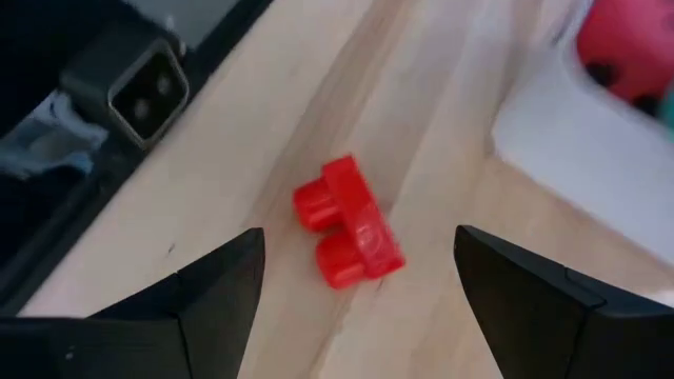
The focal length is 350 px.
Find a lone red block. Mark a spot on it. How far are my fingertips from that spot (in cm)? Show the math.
Where the fingertips would meet: pixel (369, 246), depth ≈ 10.9 cm
Lone red block: pixel (348, 237), depth ≈ 16.9 cm
Forward = object depth - fingertip depth = 16.9 - 10.9 = 6.0 cm
Right of the fingertips ≈ -0.4 cm
Down from the fingertips ≈ 0.6 cm
Distance = √(forward² + right² + down²) = √(6.0² + (-0.4)² + 0.6²) = 6.0 cm
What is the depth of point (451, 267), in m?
0.198
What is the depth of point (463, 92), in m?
0.245
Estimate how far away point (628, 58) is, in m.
0.170
